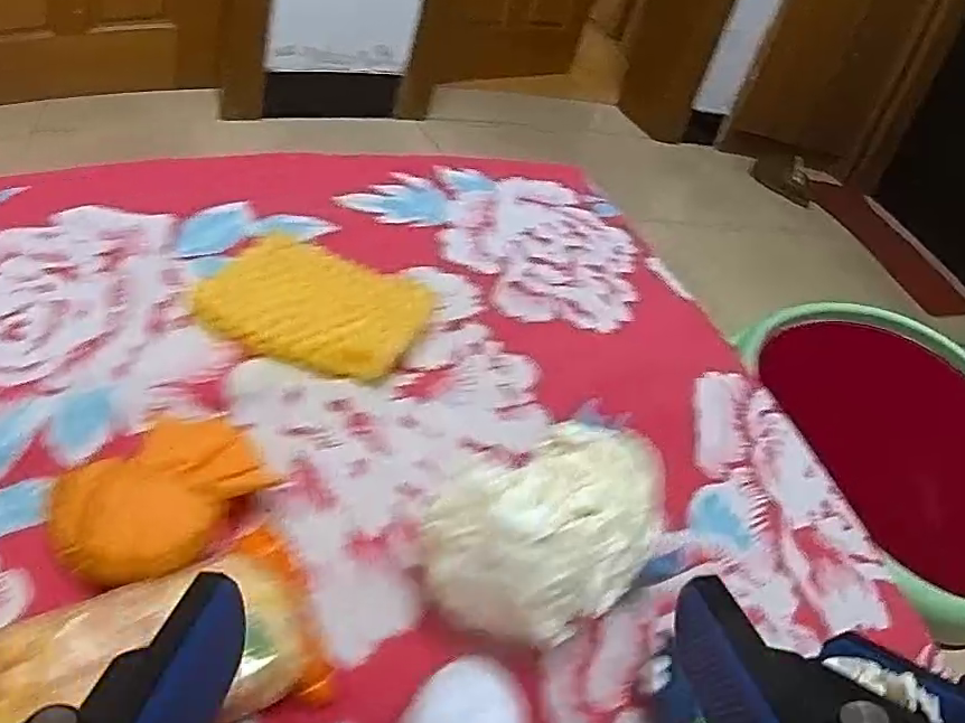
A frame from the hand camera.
Please, the length of the cream crumpled wad? It comes to about 6.9 centimeters.
